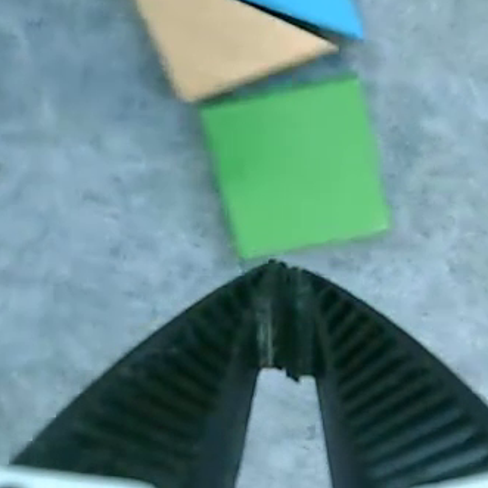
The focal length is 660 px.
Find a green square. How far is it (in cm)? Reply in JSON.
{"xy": [294, 151], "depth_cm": 14.4}
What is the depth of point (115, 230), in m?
0.16
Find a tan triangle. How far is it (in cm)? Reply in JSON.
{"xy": [218, 43], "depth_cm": 13.8}
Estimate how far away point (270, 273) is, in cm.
11.5
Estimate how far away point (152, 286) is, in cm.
16.0
